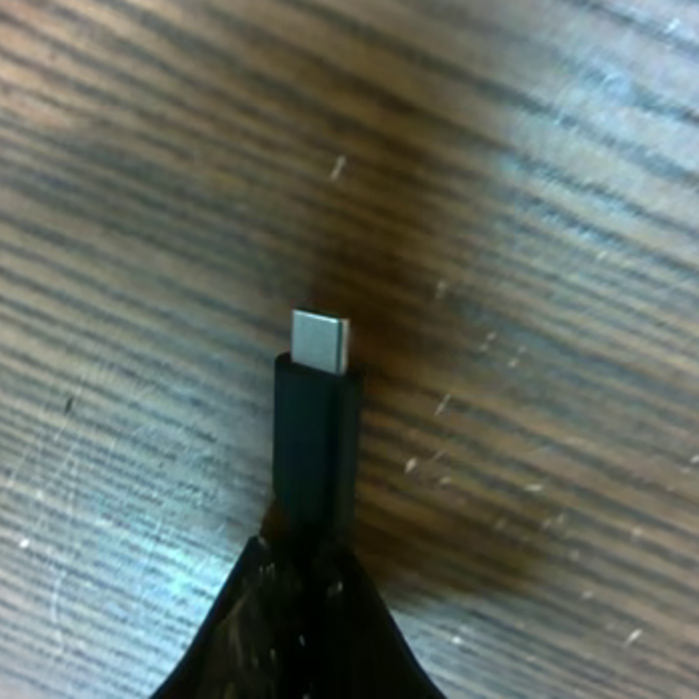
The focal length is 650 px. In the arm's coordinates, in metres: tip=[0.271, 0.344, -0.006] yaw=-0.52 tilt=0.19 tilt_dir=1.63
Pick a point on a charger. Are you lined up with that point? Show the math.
Charger: at (313, 449)
Spot straight below the gripper: (317, 561)
Error right in the picture: about 0.001 m
Error up in the picture: about 0.021 m
Picture right, in the arm's axes = (cos(yaw), sin(yaw)) = (cos(-0.52), sin(-0.52)) = (0.868, -0.497)
Picture up, in the arm's axes = (-sin(yaw), cos(yaw)) = (0.497, 0.868)
Move = error right * picture right + error up * picture up = 0.001 * (0.868, -0.497) + 0.021 * (0.497, 0.868) = (0.011, 0.018) m
Target = tip + move = (0.271, 0.344) + (0.011, 0.018) = (0.282, 0.362) m
Length of the move = sqrt(0.011^2 + 0.018^2) = 0.021 m
Lined up (within 0.02 m)? 0.021 >= 0.02, so no
